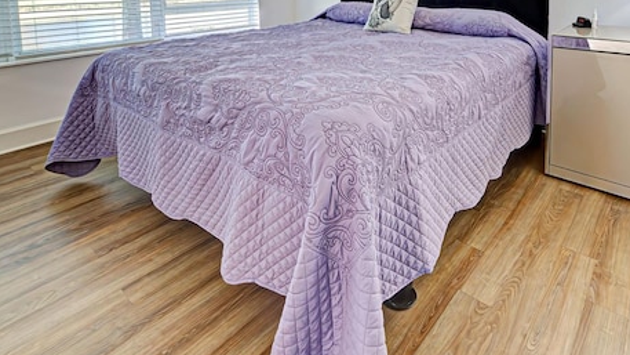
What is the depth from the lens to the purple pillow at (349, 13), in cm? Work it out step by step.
Opposite edges: (325, 10), (369, 16)
Physical size across the line of sight ≈ 32.2 cm
Apparent size = √((369 − 325)² + (16 − 10)²) = 44 px
Focal length ≈ 480 px
Distance = focal length × physical size / apparent size = 480 × 32.2 / 44 = 351.3 cm
